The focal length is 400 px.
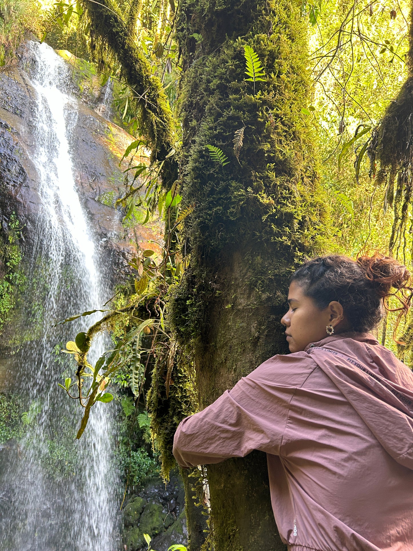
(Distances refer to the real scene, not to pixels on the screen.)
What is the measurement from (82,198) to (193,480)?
7481 mm

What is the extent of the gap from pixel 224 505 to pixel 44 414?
6.76 metres

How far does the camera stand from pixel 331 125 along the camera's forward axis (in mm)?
5316

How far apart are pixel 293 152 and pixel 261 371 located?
0.86 metres

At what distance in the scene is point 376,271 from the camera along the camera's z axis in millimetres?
1317

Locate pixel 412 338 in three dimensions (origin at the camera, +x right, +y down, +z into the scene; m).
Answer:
(1.19, 0.37, 2.33)

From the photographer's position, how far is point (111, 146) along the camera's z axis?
9.98 m

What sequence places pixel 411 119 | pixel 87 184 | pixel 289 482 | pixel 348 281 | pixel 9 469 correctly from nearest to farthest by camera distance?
1. pixel 289 482
2. pixel 348 281
3. pixel 411 119
4. pixel 9 469
5. pixel 87 184

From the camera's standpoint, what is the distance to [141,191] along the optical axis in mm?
9523

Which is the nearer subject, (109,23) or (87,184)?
(109,23)

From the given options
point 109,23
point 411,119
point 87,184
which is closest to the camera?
point 411,119

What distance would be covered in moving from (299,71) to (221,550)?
1.81 meters

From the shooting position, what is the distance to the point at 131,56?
229 cm

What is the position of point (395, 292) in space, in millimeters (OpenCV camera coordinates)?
(650, 58, 1379)

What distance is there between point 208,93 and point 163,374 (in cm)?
156

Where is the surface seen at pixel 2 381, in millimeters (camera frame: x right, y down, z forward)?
(-3589, 1868, 7082)

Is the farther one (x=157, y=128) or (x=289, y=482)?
(x=157, y=128)

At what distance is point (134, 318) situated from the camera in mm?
2266

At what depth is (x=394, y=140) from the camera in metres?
1.64

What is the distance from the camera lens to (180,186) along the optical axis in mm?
1765

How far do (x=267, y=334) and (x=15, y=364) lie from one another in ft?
22.9

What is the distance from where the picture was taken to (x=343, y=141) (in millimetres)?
4773

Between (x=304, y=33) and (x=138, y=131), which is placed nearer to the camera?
(x=304, y=33)
